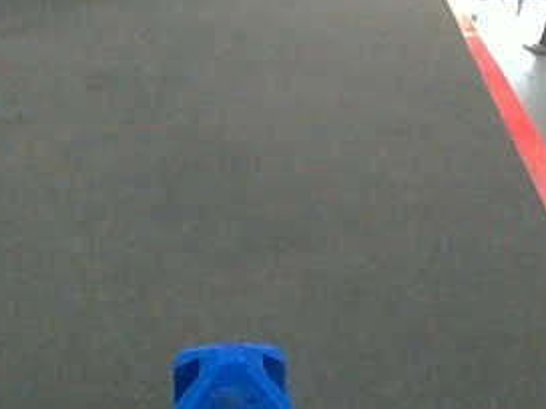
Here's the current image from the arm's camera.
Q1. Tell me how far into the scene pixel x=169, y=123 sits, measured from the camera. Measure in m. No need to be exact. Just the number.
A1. 0.81

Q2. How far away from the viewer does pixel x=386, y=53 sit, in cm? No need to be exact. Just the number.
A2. 104

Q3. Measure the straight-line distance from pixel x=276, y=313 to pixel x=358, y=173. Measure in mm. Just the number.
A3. 249

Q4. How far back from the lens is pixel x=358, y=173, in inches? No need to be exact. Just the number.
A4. 28

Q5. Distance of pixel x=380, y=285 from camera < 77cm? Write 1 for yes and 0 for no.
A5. 1

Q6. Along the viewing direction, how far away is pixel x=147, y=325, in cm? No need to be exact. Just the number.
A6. 49

